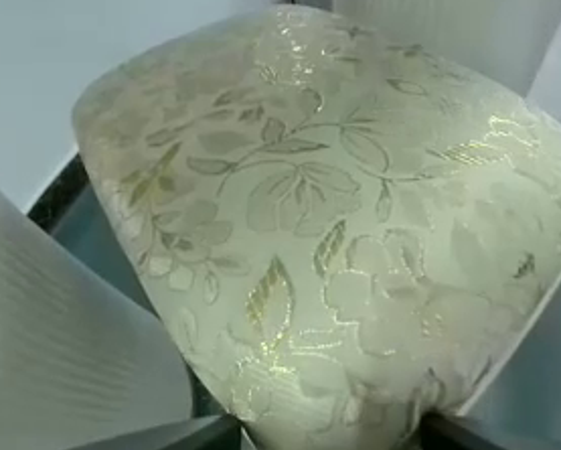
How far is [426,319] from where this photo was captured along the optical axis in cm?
8.6

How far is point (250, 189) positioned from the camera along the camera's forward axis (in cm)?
11.6

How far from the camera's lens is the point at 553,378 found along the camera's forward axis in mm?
375

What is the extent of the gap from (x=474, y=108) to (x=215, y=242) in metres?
0.132

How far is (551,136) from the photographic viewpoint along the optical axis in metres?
0.112

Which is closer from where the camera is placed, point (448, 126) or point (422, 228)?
point (422, 228)

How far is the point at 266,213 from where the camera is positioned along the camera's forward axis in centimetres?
11.0

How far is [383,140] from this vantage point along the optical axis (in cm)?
12.2

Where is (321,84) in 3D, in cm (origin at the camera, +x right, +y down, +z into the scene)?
(1.8, -7.0, 14.5)

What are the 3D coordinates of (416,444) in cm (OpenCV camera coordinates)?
(4.0, 6.6, 7.2)

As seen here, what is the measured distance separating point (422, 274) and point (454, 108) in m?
0.088

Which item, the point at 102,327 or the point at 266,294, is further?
the point at 102,327

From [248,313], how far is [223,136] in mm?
79

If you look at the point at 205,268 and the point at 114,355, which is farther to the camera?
the point at 114,355

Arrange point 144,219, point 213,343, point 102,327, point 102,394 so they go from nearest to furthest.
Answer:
point 213,343
point 144,219
point 102,394
point 102,327

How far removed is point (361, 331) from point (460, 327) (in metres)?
0.034

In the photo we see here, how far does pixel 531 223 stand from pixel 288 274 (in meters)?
0.097

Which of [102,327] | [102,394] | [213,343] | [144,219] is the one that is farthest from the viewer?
[102,327]

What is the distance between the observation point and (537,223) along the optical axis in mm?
95

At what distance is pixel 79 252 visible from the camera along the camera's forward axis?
2.356 ft

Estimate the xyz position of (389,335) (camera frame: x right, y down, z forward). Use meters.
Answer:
(0.033, 0.033, 0.084)

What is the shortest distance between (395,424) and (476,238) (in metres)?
0.071

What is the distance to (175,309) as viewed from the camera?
0.103 metres
